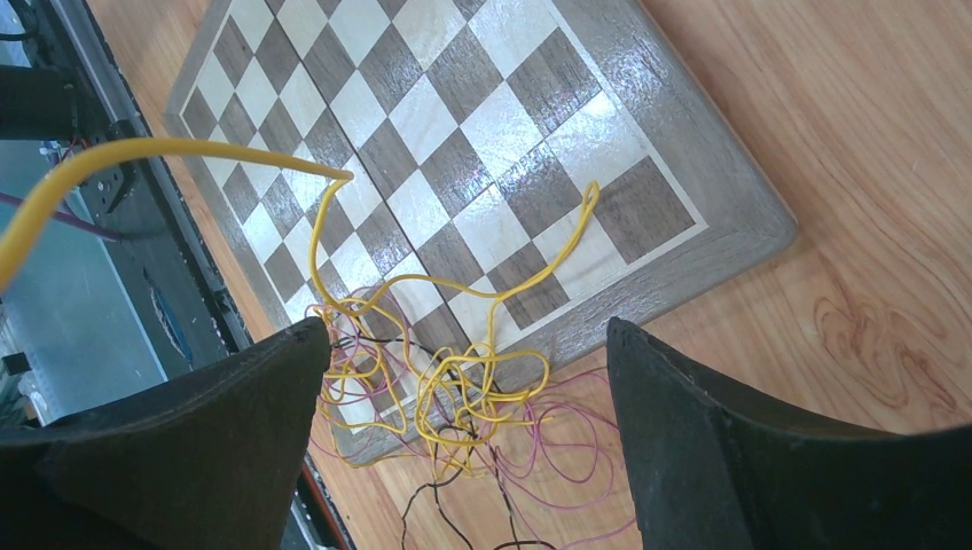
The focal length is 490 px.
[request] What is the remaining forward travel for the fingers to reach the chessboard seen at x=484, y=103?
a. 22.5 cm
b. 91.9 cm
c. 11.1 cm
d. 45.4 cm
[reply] c
